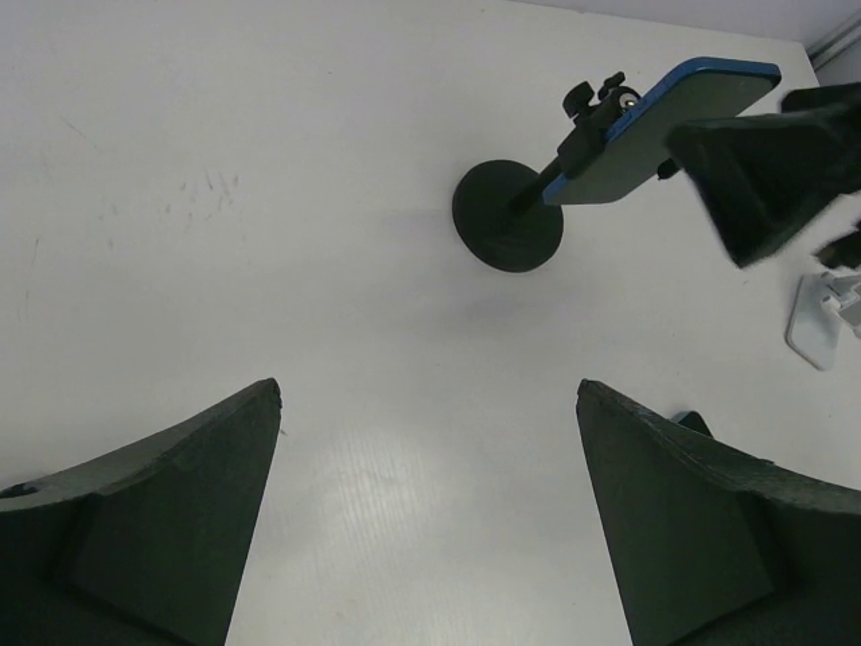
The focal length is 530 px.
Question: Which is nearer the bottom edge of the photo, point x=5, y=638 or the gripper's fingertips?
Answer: point x=5, y=638

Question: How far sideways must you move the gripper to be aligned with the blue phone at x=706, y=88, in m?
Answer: 0.141 m right

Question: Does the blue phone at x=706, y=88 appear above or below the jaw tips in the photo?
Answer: above

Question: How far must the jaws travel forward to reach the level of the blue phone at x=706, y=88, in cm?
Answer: ~18.5 cm

